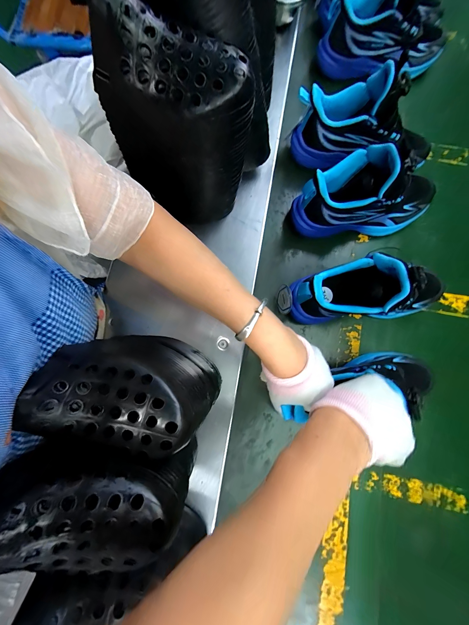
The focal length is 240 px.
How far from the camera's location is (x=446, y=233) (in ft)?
1.428

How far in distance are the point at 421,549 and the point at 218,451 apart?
337 millimetres

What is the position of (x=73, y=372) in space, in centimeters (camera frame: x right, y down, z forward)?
(-14.2, 5.3, 21.3)

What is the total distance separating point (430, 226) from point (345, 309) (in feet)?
0.902

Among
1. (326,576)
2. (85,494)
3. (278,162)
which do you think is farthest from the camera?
(278,162)

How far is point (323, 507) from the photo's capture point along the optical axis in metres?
0.174

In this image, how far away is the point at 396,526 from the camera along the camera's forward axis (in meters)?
0.358

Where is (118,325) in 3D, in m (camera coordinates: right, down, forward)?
(-0.185, 0.021, 0.387)

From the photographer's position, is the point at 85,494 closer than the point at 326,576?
Yes

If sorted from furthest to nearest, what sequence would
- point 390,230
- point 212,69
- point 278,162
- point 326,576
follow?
point 278,162
point 390,230
point 326,576
point 212,69

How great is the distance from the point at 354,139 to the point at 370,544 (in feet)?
2.026

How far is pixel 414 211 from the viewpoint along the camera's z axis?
0.396 m

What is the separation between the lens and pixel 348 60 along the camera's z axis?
459mm

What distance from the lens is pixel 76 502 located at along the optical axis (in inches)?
6.91

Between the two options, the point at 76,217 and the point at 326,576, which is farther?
the point at 326,576

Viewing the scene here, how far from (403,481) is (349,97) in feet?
1.976

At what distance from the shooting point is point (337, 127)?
14.66 inches

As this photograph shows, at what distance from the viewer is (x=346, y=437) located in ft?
0.686

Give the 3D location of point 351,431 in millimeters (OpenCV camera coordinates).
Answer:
(103, 105, 213)

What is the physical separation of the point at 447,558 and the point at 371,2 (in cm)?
85.3

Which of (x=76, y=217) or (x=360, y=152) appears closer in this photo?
(x=76, y=217)

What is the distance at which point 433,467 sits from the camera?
36.7cm

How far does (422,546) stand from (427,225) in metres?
0.515
